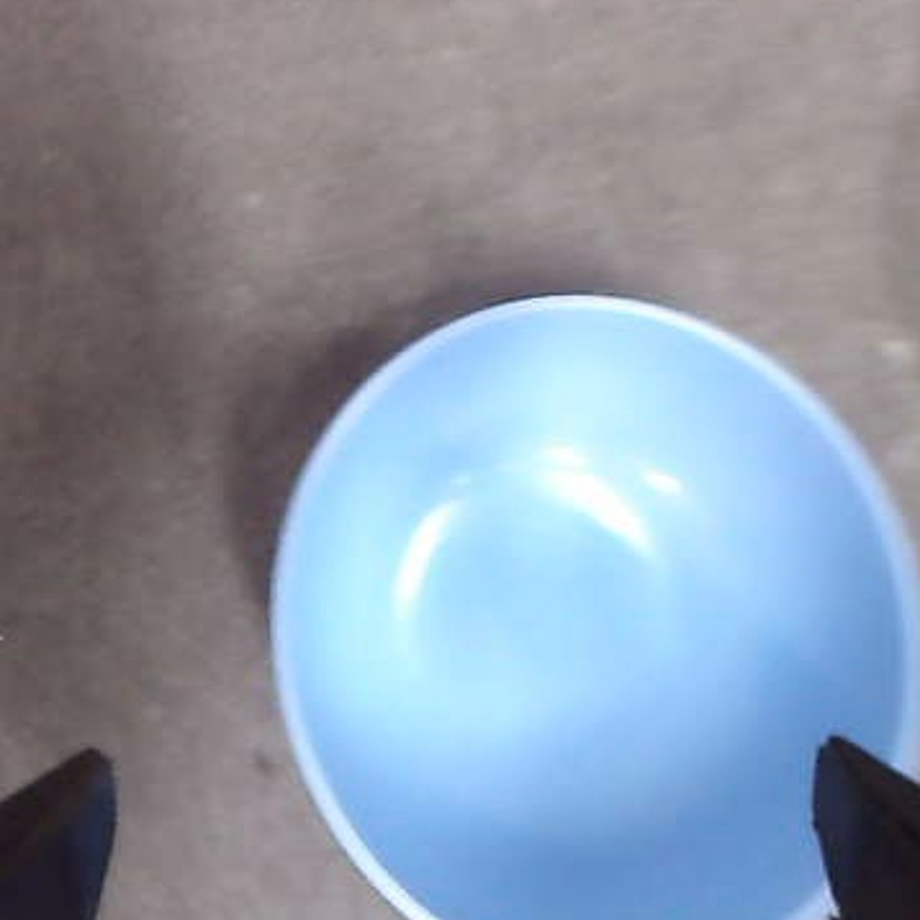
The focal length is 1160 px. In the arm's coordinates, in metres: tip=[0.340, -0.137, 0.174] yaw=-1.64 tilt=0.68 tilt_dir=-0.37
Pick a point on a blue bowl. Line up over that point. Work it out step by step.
Blue bowl: at (594, 574)
Where the gripper would land: (357, 804)
Gap right in the picture: about 0.061 m
Gap up in the picture: about 0.053 m
Picture right, in the arm's axes = (cos(yaw), sin(yaw)) = (cos(-1.64), sin(-1.64)) = (-0.069, -0.998)
Picture up, in the arm's axes = (-sin(yaw), cos(yaw)) = (0.998, -0.069)
Move = gap right * picture right + gap up * picture up = 0.061 * (-0.069, -0.998) + 0.053 * (0.998, -0.069) = (0.049, -0.065) m
Target = tip + move = (0.340, -0.137) + (0.049, -0.065) = (0.389, -0.202) m
Distance to move = sqrt(0.049^2 + (-0.065)^2) = 0.081 m
Lined up to begin with (within 0.02 m)? 0.081 >= 0.02, so no
